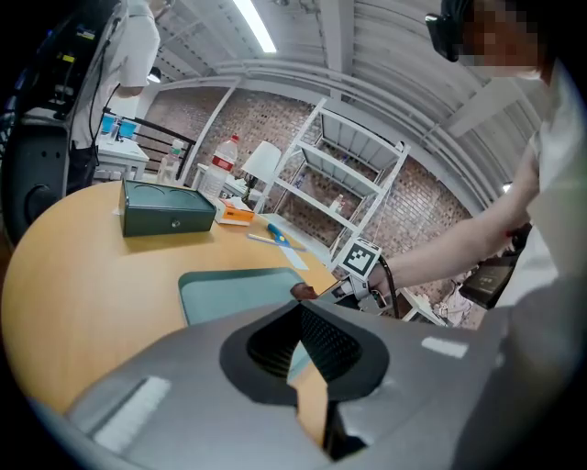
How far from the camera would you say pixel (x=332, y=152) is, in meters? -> That's 1.74m.
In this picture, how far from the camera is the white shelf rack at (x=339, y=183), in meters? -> Its depth is about 1.74m.
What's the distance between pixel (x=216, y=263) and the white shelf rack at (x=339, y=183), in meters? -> About 1.80m apart.
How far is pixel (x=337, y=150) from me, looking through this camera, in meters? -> 1.72m from the camera.
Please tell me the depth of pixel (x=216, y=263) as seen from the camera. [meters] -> That's 0.31m.
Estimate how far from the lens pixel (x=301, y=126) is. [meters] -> About 1.82m from the camera.
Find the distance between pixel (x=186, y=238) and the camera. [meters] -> 0.31m from the camera.
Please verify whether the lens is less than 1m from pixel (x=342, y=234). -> no
